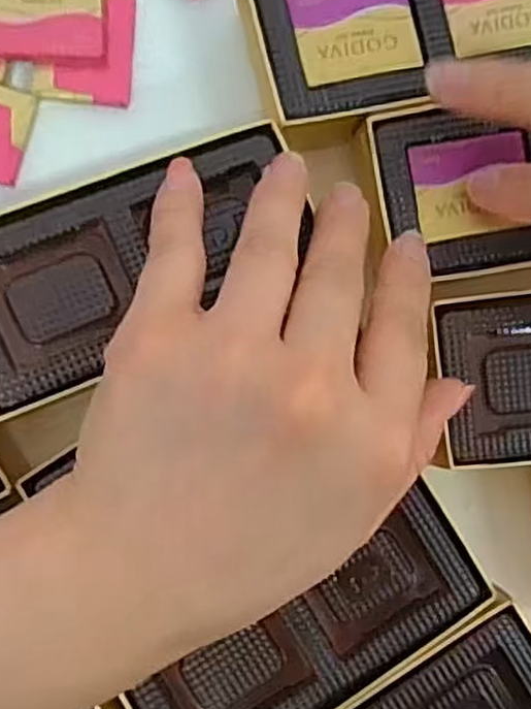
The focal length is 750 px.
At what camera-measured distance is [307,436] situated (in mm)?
169

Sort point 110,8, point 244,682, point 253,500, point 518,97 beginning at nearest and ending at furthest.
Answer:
point 253,500, point 518,97, point 244,682, point 110,8

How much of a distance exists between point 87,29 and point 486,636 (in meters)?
0.239

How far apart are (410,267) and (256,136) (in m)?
0.065

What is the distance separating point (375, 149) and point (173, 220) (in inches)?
2.90

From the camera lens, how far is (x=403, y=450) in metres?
0.181

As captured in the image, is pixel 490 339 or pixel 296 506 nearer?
pixel 296 506

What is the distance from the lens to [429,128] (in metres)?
0.241

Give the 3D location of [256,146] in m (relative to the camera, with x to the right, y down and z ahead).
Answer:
(-0.002, -0.065, 0.240)

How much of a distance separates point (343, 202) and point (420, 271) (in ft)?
0.106

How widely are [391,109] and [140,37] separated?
9.3cm

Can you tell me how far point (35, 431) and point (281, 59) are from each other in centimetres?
13.9

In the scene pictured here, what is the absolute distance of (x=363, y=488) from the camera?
0.176 metres

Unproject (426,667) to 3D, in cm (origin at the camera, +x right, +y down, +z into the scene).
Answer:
(5.3, 10.2, 23.8)

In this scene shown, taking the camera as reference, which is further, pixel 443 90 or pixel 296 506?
pixel 443 90

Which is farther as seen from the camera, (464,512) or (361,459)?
(464,512)

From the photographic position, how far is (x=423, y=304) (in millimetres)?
222

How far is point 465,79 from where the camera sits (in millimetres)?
211

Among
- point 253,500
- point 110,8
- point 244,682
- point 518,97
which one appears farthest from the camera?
point 110,8

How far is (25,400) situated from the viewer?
0.225 metres

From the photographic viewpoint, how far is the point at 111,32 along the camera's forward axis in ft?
0.863

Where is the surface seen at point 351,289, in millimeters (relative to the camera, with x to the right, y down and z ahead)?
(24, -18, 205)

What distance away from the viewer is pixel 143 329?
183mm
